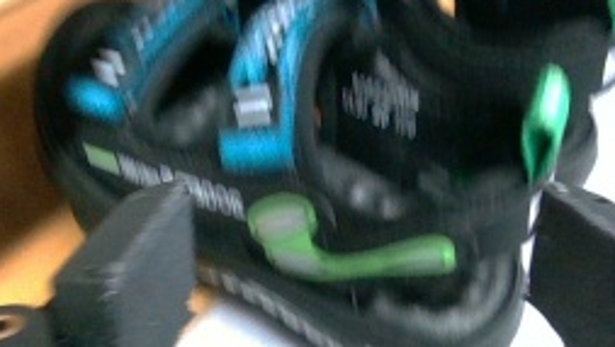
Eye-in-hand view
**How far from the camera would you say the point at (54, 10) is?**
29.5 cm

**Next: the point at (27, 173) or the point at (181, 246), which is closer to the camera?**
The point at (181, 246)

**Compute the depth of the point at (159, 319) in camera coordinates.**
8.2 cm

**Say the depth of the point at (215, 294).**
18.9 cm

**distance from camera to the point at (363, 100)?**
17.2 cm

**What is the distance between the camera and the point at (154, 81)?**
17.5 cm

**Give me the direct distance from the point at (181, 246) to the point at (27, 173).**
16.2 cm

